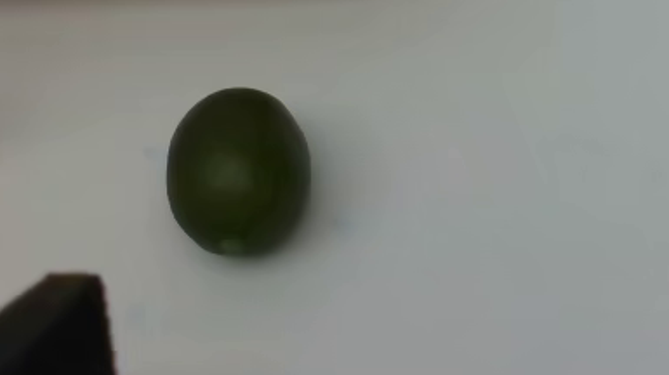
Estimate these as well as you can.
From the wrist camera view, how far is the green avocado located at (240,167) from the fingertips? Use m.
0.302 metres
